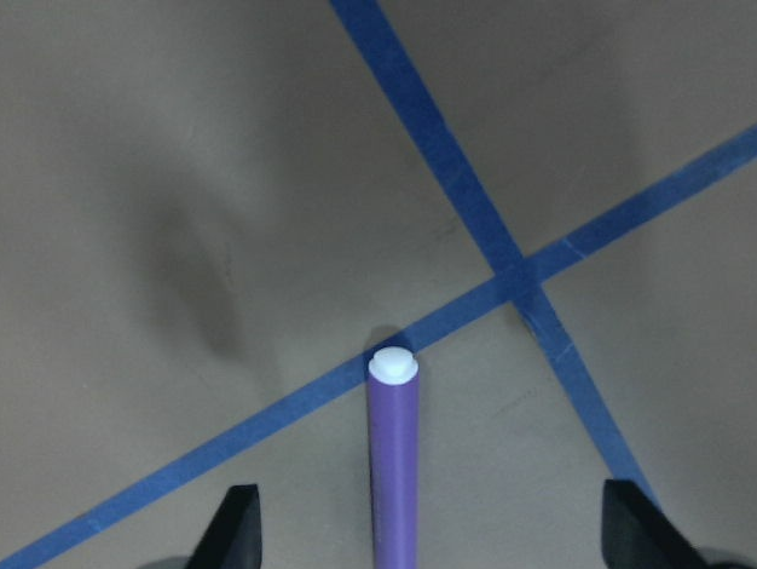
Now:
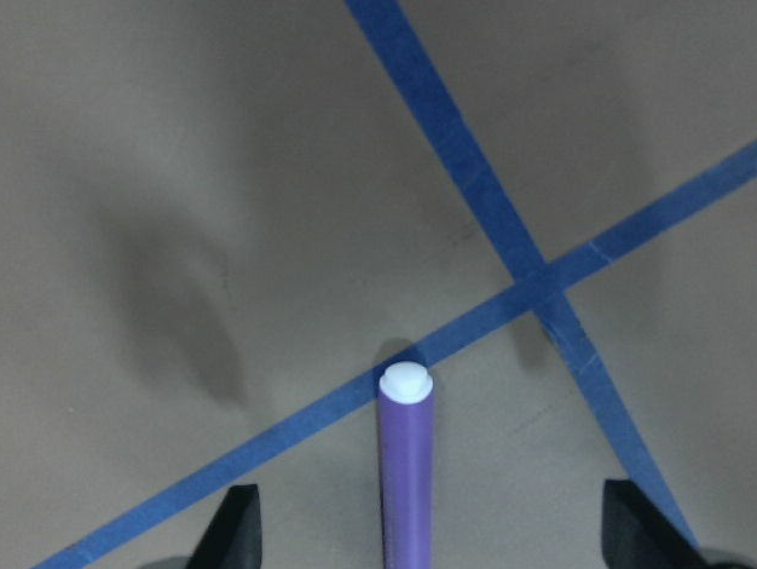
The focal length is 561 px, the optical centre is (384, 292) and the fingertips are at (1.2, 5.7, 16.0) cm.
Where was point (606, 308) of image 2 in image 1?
[580, 300]
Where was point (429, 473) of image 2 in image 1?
[415, 452]
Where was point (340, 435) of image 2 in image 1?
[333, 414]
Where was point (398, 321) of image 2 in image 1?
[387, 309]
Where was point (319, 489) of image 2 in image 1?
[313, 466]
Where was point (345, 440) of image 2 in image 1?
[337, 419]
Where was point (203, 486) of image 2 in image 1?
[205, 461]
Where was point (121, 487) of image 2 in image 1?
[130, 461]
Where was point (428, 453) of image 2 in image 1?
[413, 432]
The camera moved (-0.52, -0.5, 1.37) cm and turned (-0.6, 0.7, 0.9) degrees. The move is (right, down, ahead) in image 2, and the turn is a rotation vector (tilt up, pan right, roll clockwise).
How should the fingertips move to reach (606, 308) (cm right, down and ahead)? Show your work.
Same point in image 1: (580, 300)
Lens distortion: small
With the camera's turn undone = (580, 300) rotated by (0.6, -0.7, -0.9) degrees = (572, 291)
Parallax in x = 572 − 606 = -34 px
Pixels from centre = 572 − 384 = 188 px
Depth = (focal length × move right − pixels from centre × move ahead) ÷ parallax = (561 × (-0.52) − 188 × 1.37) ÷ (-34) = (-291.72 − 257.56) ÷ (-34) = -549.28 ÷ (-34) = 16.2 cm
Right of the camera = (x − centre x) × depth ÷ focal length = (606 − 384) × 16.2 ÷ 561 = 6.4 cm
Down from the camera = (y − centre y) × depth ÷ focal length = (308 − 292) × 16.2 ÷ 561 = 0.5 cm
From the fingertips = (right, down, depth) − fingertips = (6.4, 0.5, 16.2) − (1.2, 5.7, 16.0) = (5.2, -5.2, 0.2) cm
Would the fingertips close on that exact spot? no
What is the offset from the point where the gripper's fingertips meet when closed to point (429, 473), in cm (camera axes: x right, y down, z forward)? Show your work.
Same point in image 1: (415, 452)
Lens distortion: small
With the camera's turn undone = (415, 452) rotated by (0.6, -0.7, -0.9) degrees = (411, 445)
Parallax in y = 445 − 473 = -28 px
Pixels from centre = 445 − 292 = 153 px
Depth = (focal length × move down − pixels from centre × move ahead) ÷ parallax = (561 × (-0.5) − 153 × 1.37) ÷ (-28) = (-280.5 − 209.61) ÷ (-28) = -490.11 ÷ (-28) = 17.5 cm
Right of the camera = (x − centre x) × depth ÷ focal length = (429 − 384) × 17.5 ÷ 561 = 1.4 cm
Down from the camera = (y − centre y) × depth ÷ focal length = (473 − 292) × 17.5 ÷ 561 = 5.6 cm
From the fingertips = (right, down, depth) − fingertips = (1.4, 5.6, 17.5) − (1.2, 5.7, 16.0) = (0.2, -0.1, 1.5) cm
Would the fingertips close on that exact spot? maybe
